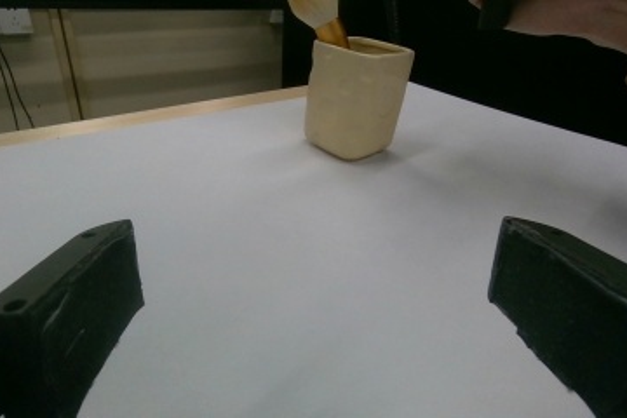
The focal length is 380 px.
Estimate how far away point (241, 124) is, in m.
0.47
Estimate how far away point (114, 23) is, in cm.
132.6
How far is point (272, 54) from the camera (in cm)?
180.8
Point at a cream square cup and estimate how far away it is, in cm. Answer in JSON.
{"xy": [359, 74], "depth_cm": 34.6}
